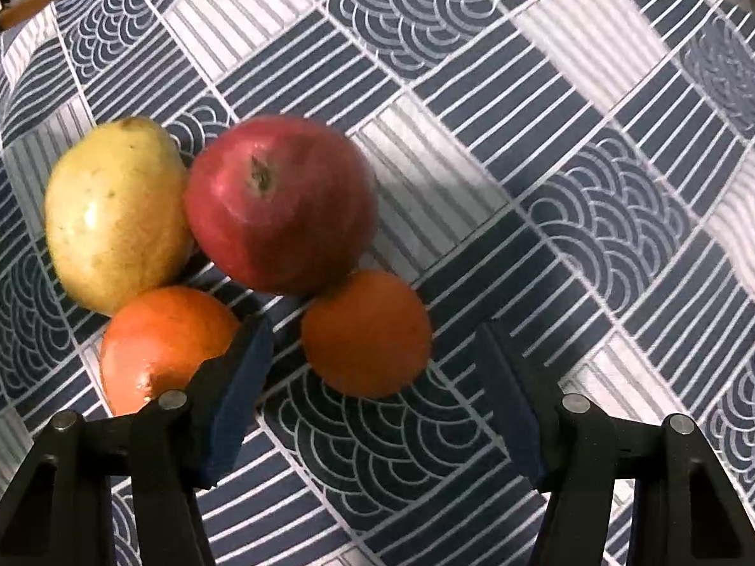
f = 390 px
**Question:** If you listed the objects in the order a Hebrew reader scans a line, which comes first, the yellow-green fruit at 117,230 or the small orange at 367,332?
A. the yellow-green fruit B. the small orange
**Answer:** B

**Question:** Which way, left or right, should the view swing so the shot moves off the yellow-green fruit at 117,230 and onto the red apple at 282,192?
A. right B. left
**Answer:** A

